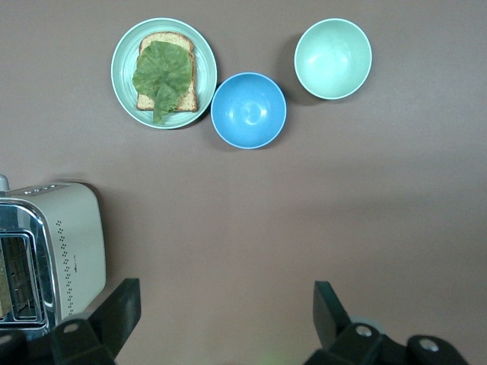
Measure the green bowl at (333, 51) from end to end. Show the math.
True span ~ 13.5 cm
Edge pixels: (333, 18), (333, 99)
Span in the image = 99 - 18 = 81 px
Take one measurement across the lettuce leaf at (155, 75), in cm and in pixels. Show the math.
True span ~ 10.1 cm
Edge pixels: (137, 63), (182, 94)
Span in the image = sqrt((182 - 137)**2 + (94 - 63)**2) = 55 px
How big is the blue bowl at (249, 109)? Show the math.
True span ~ 13.5 cm
Edge pixels: (248, 72), (248, 148)
Span in the image = 148 - 72 = 76 px
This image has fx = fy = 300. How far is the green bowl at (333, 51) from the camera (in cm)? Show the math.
Depth = focal length * true span / span in the image = 300 * 13.5 / 81 = 50.0 cm
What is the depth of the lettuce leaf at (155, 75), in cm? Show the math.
Depth = focal length * true span / span in the image = 300 * 10.1 / 55 = 55.1 cm
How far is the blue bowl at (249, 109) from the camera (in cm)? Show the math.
Depth = focal length * true span / span in the image = 300 * 13.5 / 76 = 53.3 cm
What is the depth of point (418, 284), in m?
0.63
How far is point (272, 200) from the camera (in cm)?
60.8
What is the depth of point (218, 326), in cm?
65.7
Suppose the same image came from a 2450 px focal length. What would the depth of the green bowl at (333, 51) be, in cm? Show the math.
Depth = focal length * true span / span in the image = 2450 * 13.5 / 81 = 408.3 cm
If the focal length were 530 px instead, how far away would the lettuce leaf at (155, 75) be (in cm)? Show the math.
Depth = focal length * true span / span in the image = 530 * 10.1 / 55 = 97.3 cm
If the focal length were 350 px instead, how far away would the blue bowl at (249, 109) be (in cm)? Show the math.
Depth = focal length * true span / span in the image = 350 * 13.5 / 76 = 62.2 cm
